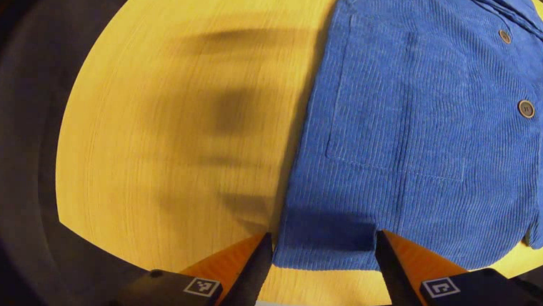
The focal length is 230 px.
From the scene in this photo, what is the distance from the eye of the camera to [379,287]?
130 millimetres

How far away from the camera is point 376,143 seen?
0.431ft

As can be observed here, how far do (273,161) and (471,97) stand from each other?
0.160 m

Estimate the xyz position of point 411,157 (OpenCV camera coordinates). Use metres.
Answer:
(0.088, 0.003, 0.125)

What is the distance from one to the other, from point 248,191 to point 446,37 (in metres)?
0.209

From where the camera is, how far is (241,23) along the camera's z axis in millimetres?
162

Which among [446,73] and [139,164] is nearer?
[446,73]

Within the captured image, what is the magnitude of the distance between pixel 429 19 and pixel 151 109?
9.88 inches

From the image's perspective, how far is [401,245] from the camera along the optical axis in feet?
0.321

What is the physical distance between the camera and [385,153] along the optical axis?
0.426 ft

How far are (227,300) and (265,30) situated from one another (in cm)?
19.3

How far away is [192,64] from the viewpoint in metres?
0.168

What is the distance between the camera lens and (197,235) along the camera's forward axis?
0.159m

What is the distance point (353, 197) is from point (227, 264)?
3.42 inches

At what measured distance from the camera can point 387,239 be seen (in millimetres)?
108

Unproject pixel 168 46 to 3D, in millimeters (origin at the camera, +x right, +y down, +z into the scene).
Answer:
(-101, -109, 177)

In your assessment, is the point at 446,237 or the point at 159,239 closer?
the point at 446,237

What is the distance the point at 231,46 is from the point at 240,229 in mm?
155

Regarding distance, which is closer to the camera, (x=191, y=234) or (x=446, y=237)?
(x=446, y=237)

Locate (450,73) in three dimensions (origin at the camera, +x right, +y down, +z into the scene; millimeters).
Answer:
(129, -71, 123)

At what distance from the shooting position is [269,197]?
5.85 inches
